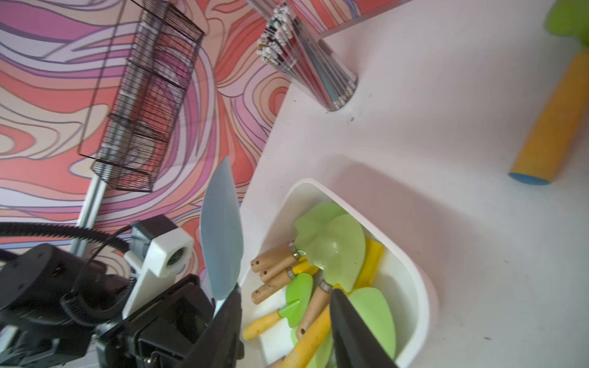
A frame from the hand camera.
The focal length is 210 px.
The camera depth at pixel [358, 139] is 36 cm.
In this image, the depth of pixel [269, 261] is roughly 36 cm.
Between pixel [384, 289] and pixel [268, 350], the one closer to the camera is pixel [384, 289].
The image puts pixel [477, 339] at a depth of 19 cm.
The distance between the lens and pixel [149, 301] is 21 cm.
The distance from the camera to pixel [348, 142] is 38 cm.
